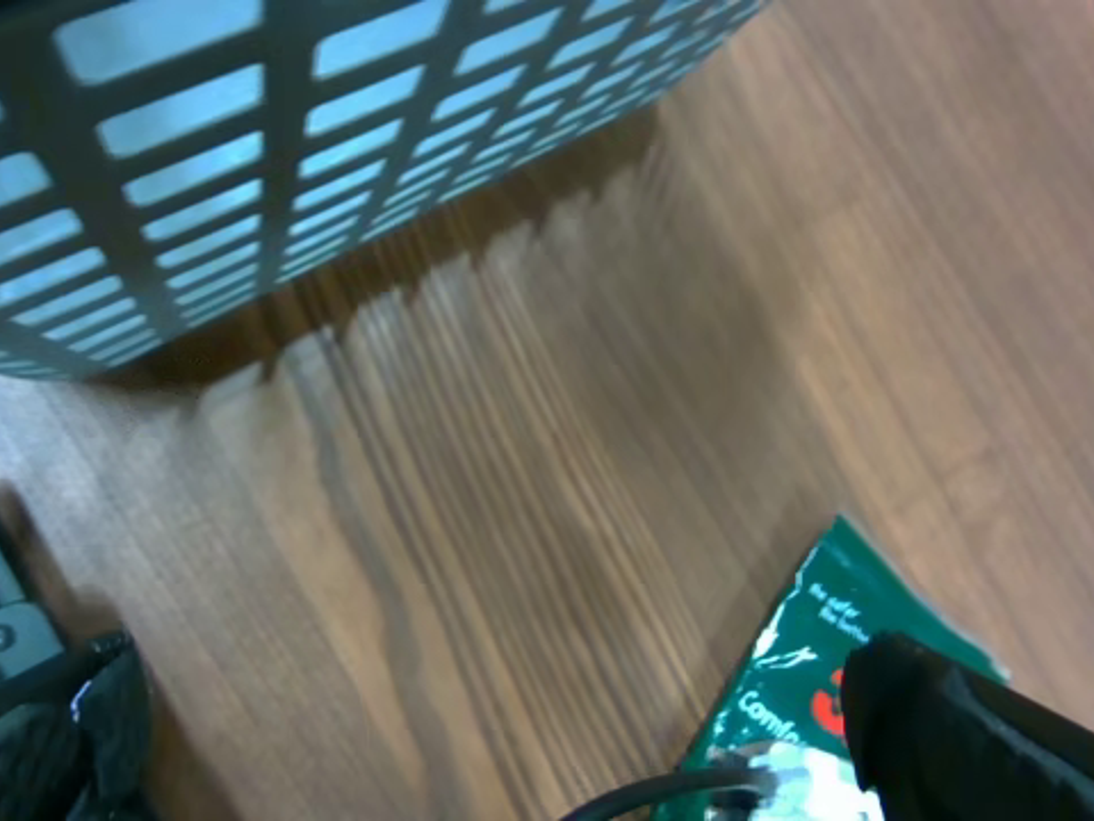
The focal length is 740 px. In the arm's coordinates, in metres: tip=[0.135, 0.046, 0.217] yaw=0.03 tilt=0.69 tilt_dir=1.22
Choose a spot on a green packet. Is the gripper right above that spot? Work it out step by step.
Green packet: pixel (846, 600)
Where the gripper would land: (342, 580)
Error right in the image ≈ 0.242 m
Error up in the image ≈ -0.011 m
Image right, in the arm's axes = (cos(yaw), sin(yaw)) = (cos(0.03), sin(0.03)) = (1.000, 0.030)
Image up, in the arm's axes = (-sin(yaw), cos(yaw)) = (-0.030, 1.000)
Move = error right × image right + error up × image up = 0.242 × (1.000, 0.030) + (-0.011) × (-0.030, 1.000) = (0.242, -0.004) m
Target = tip + move = (0.135, 0.046) + (0.242, -0.004) = (0.377, 0.042) m
Length of the move = √(0.242² + (-0.004)²) = 0.242 m
Lined up (within 0.02 m)? 0.242 ≥ 0.02, so no
